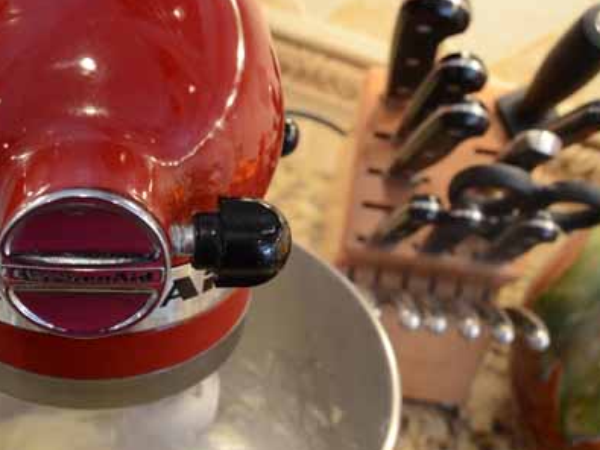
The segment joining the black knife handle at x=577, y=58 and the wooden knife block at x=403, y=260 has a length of 16.6 centimeters.
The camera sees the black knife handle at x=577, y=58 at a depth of 74.9 centimeters.
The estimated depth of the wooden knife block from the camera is 81.8 centimeters.
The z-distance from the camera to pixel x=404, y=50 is 82.5 centimeters.
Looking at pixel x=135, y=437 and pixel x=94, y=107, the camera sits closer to pixel x=94, y=107.
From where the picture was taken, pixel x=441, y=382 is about 86.7 centimeters away.
